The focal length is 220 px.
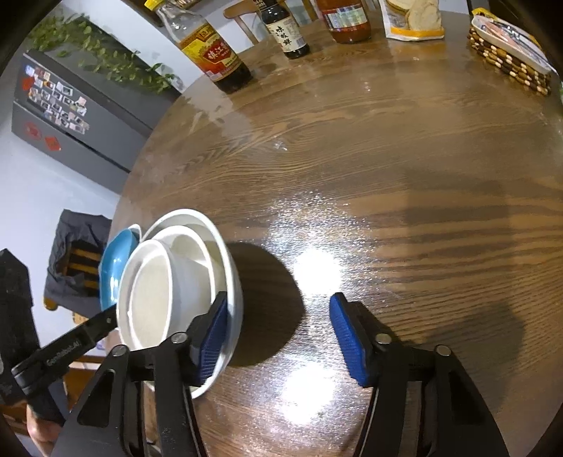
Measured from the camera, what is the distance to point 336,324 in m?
0.104

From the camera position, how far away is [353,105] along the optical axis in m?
0.180

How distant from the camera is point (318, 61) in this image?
0.774 feet

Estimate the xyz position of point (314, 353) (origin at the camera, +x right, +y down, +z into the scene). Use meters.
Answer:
(0.023, 0.076, 0.131)

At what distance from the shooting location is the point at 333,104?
193mm

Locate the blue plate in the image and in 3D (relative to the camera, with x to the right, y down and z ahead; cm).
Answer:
(112, 270), at (-27.4, 4.9, 27.6)

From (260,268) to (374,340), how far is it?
0.113 m

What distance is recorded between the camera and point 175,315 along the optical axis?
0.098 m

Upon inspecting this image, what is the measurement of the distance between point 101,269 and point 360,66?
1.589ft

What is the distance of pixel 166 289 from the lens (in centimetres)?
11.7

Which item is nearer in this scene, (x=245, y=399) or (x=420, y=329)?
(x=420, y=329)

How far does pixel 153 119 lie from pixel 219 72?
41.19 inches

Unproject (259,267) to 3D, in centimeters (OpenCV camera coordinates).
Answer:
(-1.6, 2.1, 17.3)

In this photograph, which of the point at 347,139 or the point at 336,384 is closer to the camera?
the point at 336,384

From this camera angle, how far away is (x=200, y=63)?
24.1 cm

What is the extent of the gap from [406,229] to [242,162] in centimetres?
17.7

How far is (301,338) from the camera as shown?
13.9cm

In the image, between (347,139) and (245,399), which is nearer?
(245,399)
